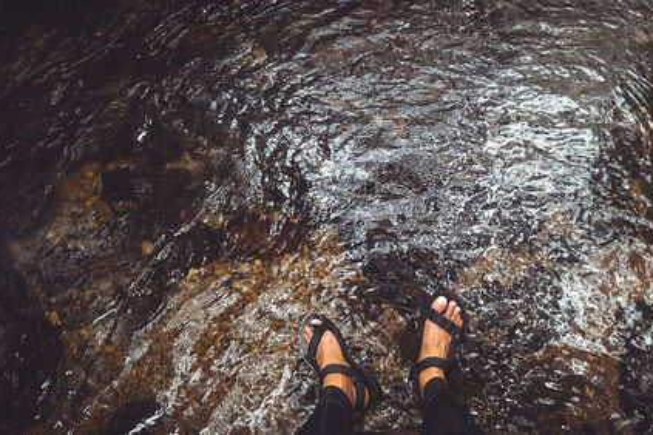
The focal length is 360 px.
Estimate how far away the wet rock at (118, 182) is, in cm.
250.4
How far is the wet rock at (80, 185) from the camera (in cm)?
251.4
